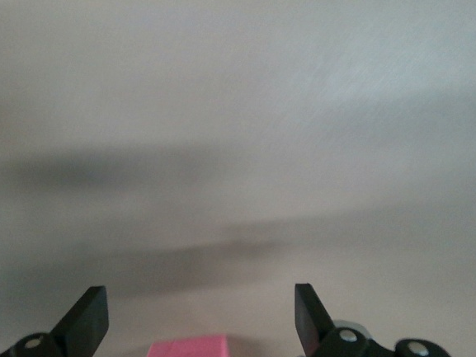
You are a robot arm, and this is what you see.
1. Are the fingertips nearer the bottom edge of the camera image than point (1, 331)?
No.
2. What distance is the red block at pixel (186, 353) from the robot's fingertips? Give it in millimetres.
My estimate: 117 mm.
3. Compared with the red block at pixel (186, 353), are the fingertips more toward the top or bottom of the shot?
The fingertips are closer to the top edge than the red block at pixel (186, 353).
